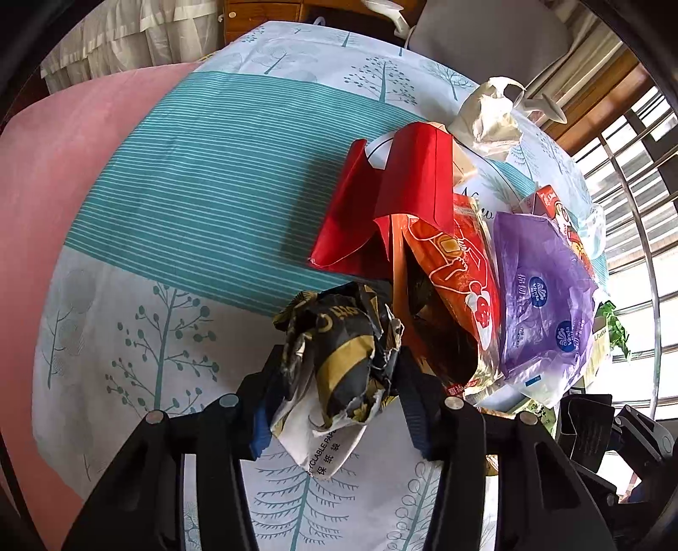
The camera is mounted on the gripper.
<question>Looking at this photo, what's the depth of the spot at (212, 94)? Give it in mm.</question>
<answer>~180 millimeters</answer>
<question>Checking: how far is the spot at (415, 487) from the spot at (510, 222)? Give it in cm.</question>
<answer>~20.3 centimeters</answer>
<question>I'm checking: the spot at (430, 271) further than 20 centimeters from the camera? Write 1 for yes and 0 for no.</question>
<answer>0</answer>
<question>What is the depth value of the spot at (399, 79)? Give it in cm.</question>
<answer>~23.7 centimeters</answer>
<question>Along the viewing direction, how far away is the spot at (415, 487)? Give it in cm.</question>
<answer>~13.3 centimeters</answer>
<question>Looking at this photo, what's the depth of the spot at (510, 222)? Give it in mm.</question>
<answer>~162 millimeters</answer>
